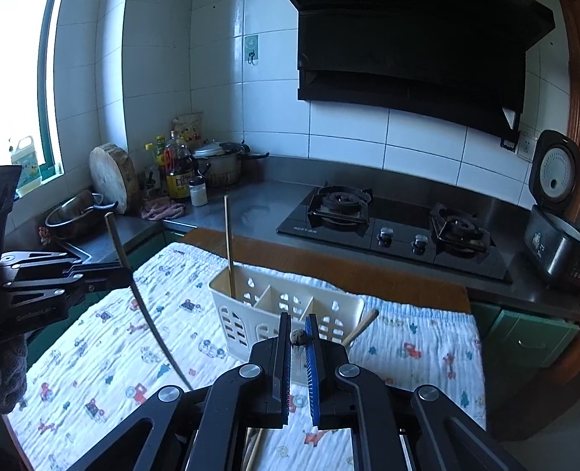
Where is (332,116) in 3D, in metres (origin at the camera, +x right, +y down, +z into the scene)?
(0.175, -0.505, 1.003)

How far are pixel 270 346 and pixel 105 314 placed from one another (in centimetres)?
53.9

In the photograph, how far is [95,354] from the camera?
34.5 centimetres

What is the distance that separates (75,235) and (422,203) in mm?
1405

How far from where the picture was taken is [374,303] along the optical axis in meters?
0.492

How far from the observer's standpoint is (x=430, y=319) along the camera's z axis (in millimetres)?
443

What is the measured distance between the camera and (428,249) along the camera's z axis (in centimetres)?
71.0

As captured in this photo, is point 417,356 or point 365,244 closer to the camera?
point 417,356

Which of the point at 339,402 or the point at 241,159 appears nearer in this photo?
the point at 339,402

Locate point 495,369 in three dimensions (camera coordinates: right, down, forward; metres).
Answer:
(0.697, 0.435, 0.580)

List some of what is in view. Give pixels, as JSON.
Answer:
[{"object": "gas hob", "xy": [388, 227]}, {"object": "pot", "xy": [215, 168]}, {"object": "rice cooker", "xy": [557, 239]}, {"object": "holder", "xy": [253, 307]}]

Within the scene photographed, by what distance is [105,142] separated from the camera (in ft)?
3.164

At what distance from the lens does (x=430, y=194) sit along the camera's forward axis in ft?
3.168

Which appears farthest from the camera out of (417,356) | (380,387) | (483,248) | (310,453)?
(483,248)

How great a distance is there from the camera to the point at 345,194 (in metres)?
0.932

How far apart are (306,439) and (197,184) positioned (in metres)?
0.894

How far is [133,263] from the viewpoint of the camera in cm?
78.2

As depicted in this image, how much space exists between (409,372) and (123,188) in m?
1.007
